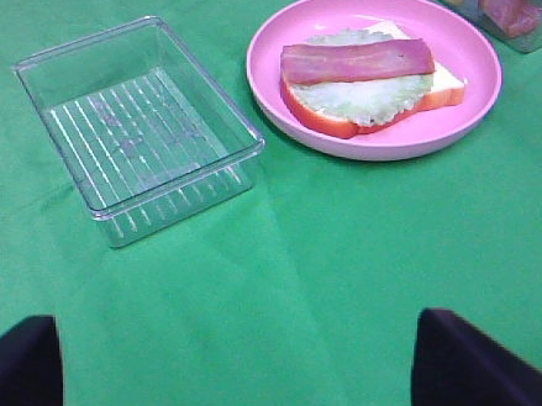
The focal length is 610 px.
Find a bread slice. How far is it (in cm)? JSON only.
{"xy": [447, 91], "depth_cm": 50.5}
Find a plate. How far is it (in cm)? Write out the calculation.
Position in the image: (461, 48)
Edge pixels: (247, 74), (501, 74)
Apparent size = 501 - 247 = 254 px
Physical size ≈ 20.8 cm
Depth = focal length * physical size / apparent size = 610 * 20.8 / 254 = 50.0 cm
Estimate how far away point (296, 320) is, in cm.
39.6
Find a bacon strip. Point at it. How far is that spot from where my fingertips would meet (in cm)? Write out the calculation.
Where the fingertips would meet: pixel (234, 355), depth ≈ 12.1 cm
Bacon strip: pixel (306, 64), depth ≈ 51.3 cm
Forward = object depth - fingertip depth = 51.3 - 12.1 = 39.2 cm
Right of the fingertips ≈ 6.1 cm
Down from the fingertips ≈ -14.2 cm
Total distance = sqrt(forward^2 + right^2 + down^2) = sqrt(39.2^2 + 6.1^2 + (-14.2)^2) = 42.1 cm
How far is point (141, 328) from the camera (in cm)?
39.5
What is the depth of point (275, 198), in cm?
46.3
